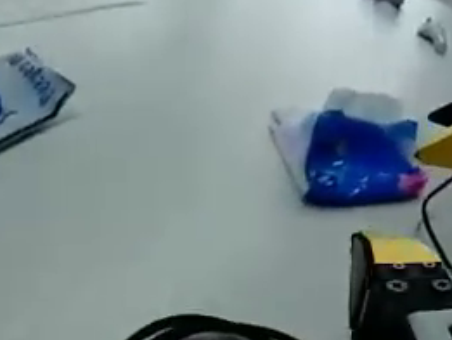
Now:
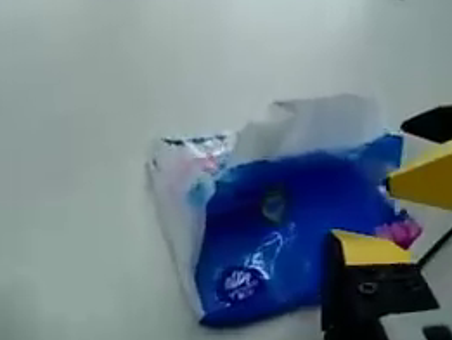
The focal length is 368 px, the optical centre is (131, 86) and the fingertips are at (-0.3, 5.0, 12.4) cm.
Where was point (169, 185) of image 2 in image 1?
[284, 131]
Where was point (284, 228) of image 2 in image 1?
[346, 161]
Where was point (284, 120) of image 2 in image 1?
[350, 96]
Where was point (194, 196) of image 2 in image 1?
[306, 126]
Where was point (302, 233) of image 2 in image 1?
[355, 167]
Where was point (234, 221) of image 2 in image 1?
[322, 148]
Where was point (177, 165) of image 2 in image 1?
[287, 123]
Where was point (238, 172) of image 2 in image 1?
[326, 119]
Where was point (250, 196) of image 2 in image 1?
[331, 138]
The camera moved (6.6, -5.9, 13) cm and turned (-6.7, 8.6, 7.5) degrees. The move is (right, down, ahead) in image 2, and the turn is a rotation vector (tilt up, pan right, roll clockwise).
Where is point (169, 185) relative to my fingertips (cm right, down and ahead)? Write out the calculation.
Match in image 1: (284, 131)
Lens distortion: large, but it mostly cancels out here
Corrected for the turn = (284, 131) rotated by (6.7, -8.6, -7.5) degrees = (224, 71)
Disparity in y = 71 - 185 = -114 px
Pixels from centre = 71 - 86 = -15 px
Depth = (focal length * move down - pixels from centre * move ahead) / disparity = (368 * (-5.9) - (-15) * 13) / (-114) = (-2171.2 - (-195)) / (-114) = -1976.2 / (-114) = 17.3 cm
Right of the camera = (x - centre x) * depth / focal length = (169 - 131) * 17.3 / 368 = 1.8 cm
Down from the camera = (y - centre y) * depth / focal length = (185 - 86) * 17.3 / 368 = 4.7 cm
Offset = (right, down, depth) - fingertips = (1.8, 4.7, 17.3) - (-0.3, 5.0, 12.4) = (2.1, -0.3, 4.9) cm
Between the fingers? no
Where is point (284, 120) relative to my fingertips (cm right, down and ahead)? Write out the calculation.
Match in image 1: (350, 96)
Lens distortion: too large to triangulate
Estimated depth ≈ 14.4 cm
Right of the camera ≈ 6.4 cm
Down from the camera ≈ 1.4 cm
Offset = (right, down, depth) - fingertips = (6.4, 1.4, 14.4) - (-0.3, 5.0, 12.4) = (6.7, -3.6, 2.0) cm
Between the fingers? no
